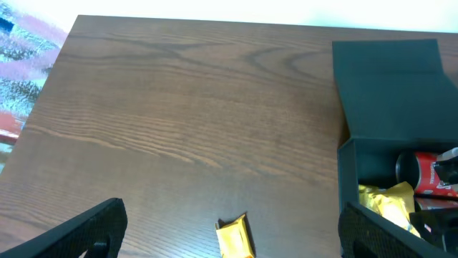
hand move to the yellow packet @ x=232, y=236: Right 0.2 in, down 10.2 in, forward 7.8 in
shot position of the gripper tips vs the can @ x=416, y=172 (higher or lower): Lower
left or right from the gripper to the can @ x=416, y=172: Right
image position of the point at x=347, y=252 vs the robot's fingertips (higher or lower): Lower
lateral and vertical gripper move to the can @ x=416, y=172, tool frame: Right 11.0 in, down 5.4 in
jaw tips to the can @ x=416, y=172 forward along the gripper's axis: 8.3 in
